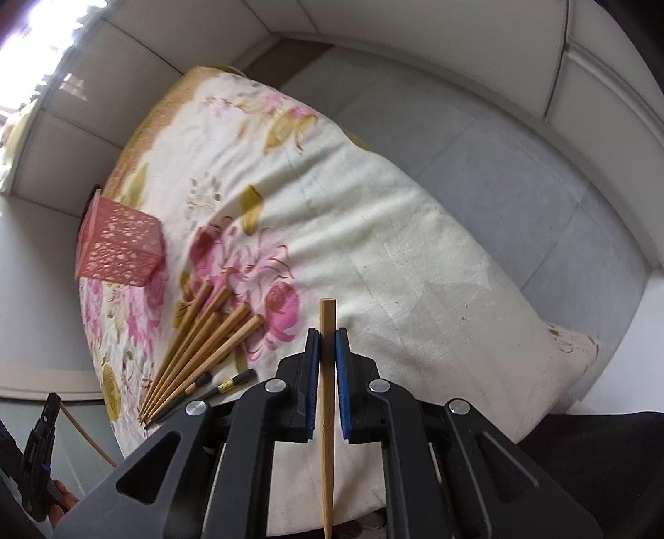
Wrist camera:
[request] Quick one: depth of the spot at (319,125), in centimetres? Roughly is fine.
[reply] 19
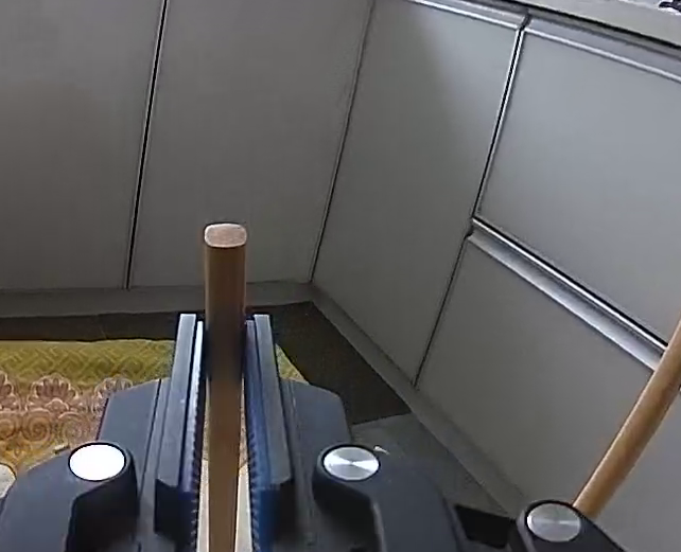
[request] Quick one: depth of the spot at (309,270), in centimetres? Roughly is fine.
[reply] 143
